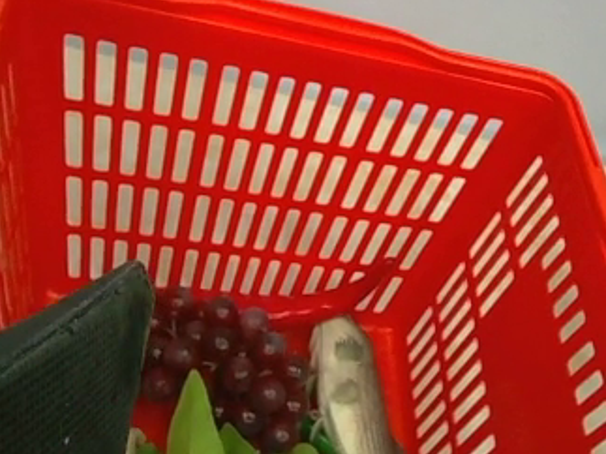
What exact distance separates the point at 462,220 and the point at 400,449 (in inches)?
6.07

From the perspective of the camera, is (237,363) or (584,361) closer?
(584,361)

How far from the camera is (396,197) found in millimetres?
534

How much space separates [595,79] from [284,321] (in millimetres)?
426

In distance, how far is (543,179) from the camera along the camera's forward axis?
460 millimetres

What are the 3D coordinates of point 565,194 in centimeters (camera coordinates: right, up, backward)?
(14.1, 1.7, -42.0)

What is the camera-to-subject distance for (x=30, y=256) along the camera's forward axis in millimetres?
518

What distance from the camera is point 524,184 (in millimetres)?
471

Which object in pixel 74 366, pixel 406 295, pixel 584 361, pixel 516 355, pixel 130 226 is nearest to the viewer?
pixel 74 366

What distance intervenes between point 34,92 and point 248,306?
174 mm

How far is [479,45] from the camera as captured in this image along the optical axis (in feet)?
2.43

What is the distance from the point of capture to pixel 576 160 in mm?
420

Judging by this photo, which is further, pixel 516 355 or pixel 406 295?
pixel 406 295

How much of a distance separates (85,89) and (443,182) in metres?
0.21

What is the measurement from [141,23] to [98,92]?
5.9cm

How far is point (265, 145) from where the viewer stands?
51.9cm

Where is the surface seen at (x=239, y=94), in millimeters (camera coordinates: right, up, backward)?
(-33, 72, -444)

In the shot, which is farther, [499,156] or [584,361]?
[499,156]

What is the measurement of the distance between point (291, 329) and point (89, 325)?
0.45 meters

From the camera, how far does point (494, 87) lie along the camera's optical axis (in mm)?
447

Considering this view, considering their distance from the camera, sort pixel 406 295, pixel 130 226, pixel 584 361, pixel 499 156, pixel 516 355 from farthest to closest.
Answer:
pixel 406 295
pixel 130 226
pixel 499 156
pixel 516 355
pixel 584 361

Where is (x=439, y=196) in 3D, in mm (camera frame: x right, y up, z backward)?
(87, 20, -506)

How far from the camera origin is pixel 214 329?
49.0cm
